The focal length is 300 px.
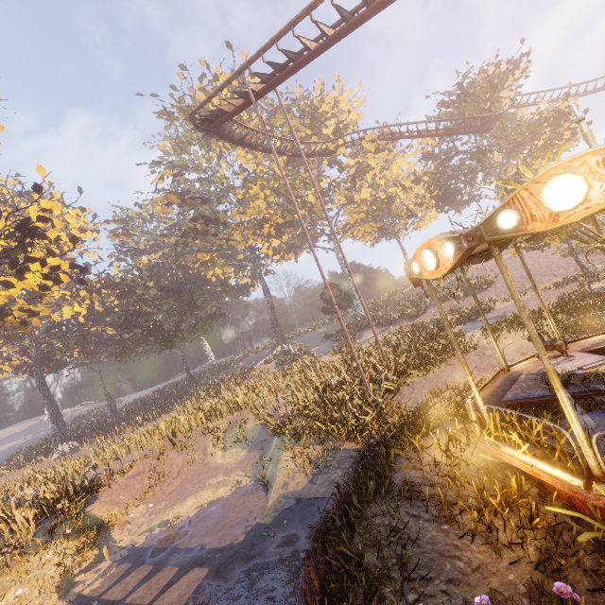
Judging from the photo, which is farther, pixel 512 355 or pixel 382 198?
pixel 382 198

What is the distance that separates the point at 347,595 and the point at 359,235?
44.6 m

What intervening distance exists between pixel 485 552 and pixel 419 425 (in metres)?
4.24

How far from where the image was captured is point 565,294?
1572 centimetres

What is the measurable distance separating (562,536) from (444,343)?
10771 millimetres

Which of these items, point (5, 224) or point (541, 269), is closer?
point (5, 224)

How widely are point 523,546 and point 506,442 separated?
150cm

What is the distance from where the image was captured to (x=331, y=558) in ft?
19.9

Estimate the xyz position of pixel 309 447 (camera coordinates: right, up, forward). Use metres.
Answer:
(0.26, -5.37, 11.20)

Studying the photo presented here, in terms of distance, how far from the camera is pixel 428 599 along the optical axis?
4.26 metres

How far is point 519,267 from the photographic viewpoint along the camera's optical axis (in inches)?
1087

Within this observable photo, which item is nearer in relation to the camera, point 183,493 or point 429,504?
point 429,504

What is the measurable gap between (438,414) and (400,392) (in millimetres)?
3009

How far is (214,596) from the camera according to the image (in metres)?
7.03

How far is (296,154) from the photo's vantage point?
1261 inches

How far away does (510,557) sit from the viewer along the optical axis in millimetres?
4457

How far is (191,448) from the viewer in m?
16.7

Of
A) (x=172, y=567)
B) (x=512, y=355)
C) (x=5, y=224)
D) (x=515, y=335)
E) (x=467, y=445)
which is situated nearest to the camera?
(x=467, y=445)

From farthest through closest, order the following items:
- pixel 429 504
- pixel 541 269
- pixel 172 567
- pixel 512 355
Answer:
pixel 541 269, pixel 512 355, pixel 172 567, pixel 429 504

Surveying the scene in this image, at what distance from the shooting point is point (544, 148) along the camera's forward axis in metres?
30.6

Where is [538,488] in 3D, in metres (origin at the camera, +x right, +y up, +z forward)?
(4.04, -3.18, 5.18)

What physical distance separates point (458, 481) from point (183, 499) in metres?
11.5

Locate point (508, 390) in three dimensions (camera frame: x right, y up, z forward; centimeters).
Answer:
(525, -226, 773)
